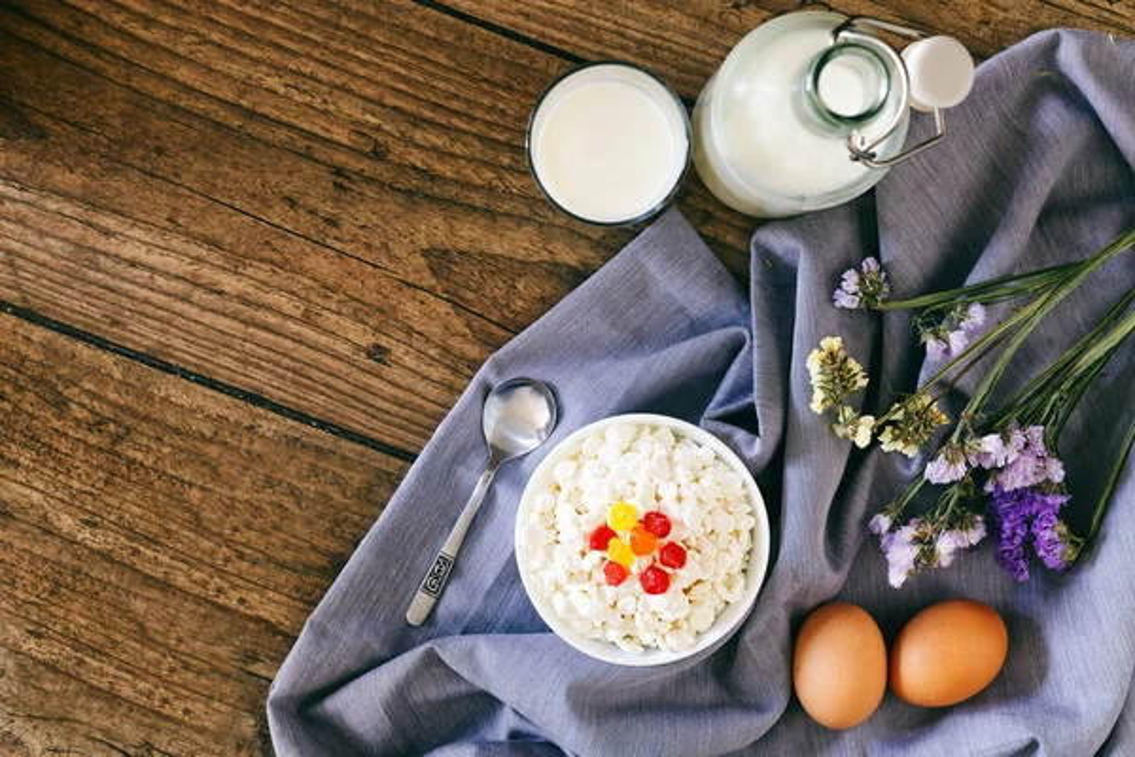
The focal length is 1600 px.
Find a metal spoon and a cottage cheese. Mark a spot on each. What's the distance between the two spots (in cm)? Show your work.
Metal spoon: at (506, 441), depth ≈ 74.1 cm
Cottage cheese: at (647, 489), depth ≈ 68.5 cm
Offset in the image plane ≈ 6.5 cm
Depth offset = 74.1 - 68.5 = 5.6 cm
Straight-line distance = √(offset in the image plane² + depth offset²) = √(6.5² + 5.6²) = 8.6 cm
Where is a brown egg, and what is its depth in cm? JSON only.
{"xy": [840, 665], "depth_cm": 70.4}
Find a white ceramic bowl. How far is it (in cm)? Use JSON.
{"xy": [729, 610], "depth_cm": 69.5}
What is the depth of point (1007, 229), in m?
0.720
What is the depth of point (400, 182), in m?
0.755
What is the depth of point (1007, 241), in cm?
71.9
